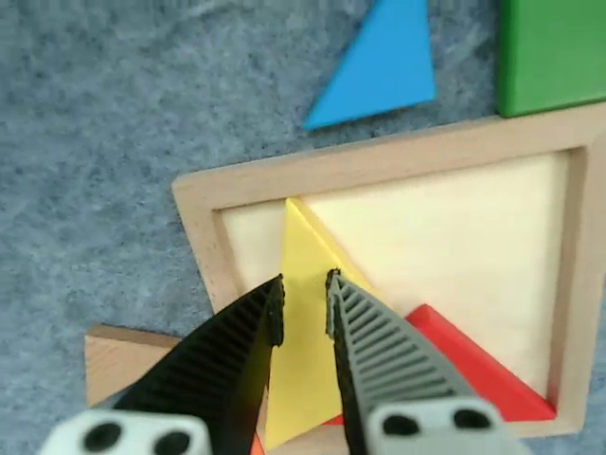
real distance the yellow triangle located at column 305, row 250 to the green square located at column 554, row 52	8.0 cm
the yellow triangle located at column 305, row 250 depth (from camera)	12.7 cm
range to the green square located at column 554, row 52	10.1 cm
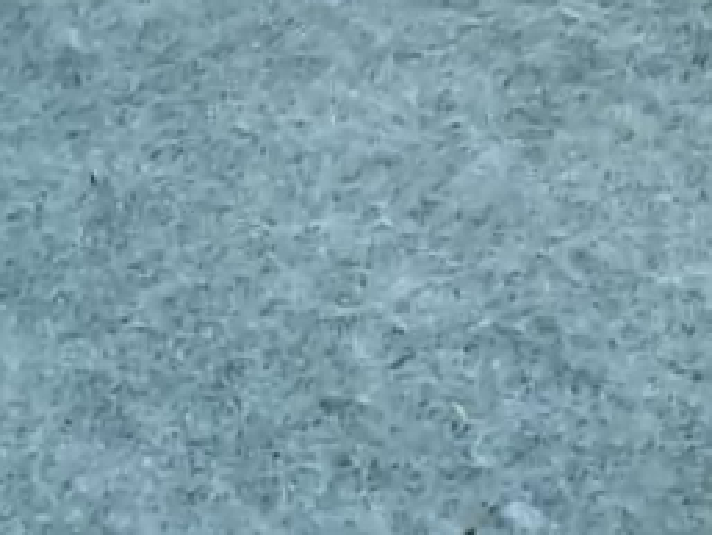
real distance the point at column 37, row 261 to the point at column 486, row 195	7.4 cm
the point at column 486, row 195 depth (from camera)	20.3 cm
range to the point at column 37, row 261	21.7 cm
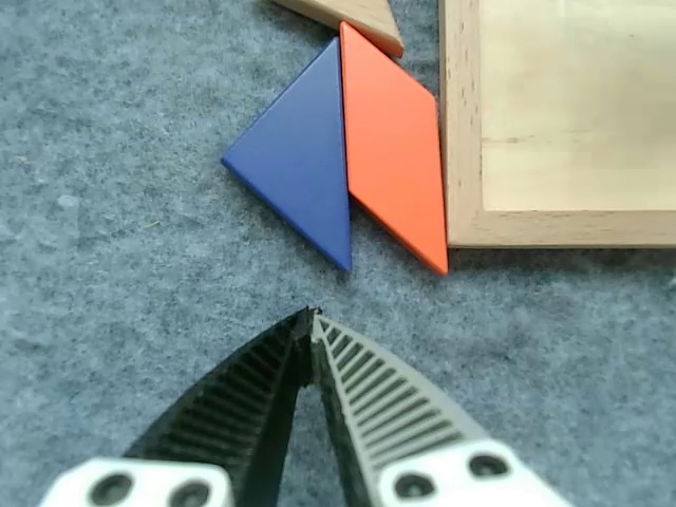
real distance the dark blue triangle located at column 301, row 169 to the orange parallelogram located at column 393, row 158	2.5 cm
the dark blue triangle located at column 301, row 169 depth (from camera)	12.7 cm
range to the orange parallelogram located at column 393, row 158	12.7 cm
